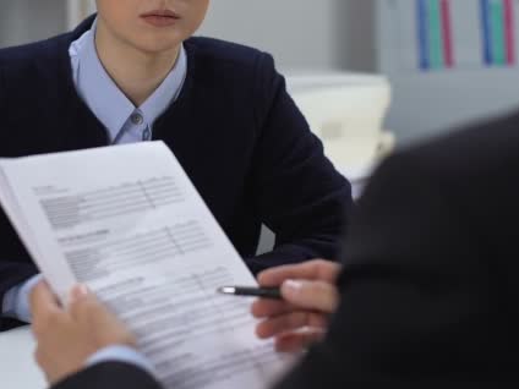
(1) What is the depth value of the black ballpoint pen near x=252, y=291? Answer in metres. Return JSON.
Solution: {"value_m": 1.607}
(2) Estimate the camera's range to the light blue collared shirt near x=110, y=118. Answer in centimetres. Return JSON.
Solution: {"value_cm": 214.6}
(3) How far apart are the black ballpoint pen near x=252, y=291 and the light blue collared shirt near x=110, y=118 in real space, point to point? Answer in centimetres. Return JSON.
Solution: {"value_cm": 60.5}
